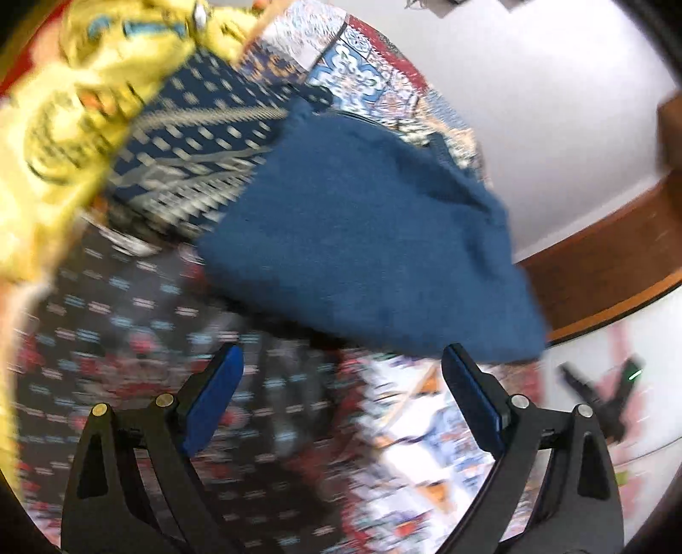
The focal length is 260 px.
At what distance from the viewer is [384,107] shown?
15.70 inches

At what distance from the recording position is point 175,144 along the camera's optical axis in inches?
5.33

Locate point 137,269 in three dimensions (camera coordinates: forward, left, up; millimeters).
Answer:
(112, 112, 3)

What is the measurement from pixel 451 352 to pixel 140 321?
0.147m

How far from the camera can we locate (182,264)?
130 millimetres

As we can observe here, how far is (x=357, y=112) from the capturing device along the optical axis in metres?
0.368

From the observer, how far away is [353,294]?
0.494 feet

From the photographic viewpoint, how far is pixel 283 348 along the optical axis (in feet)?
0.490

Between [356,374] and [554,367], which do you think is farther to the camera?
[554,367]

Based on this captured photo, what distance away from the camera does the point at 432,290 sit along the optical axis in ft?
0.610

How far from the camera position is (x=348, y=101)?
0.361 m

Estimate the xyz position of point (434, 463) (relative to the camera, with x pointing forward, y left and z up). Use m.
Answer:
(0.137, -0.063, -0.129)

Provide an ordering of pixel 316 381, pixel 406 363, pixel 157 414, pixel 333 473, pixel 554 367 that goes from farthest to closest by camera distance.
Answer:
pixel 554 367 → pixel 406 363 → pixel 316 381 → pixel 333 473 → pixel 157 414

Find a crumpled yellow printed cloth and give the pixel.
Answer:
(64, 128)

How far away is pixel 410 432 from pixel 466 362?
8.9 cm

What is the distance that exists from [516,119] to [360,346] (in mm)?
1613

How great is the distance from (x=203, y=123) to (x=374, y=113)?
1.038 ft

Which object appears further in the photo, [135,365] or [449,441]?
[449,441]
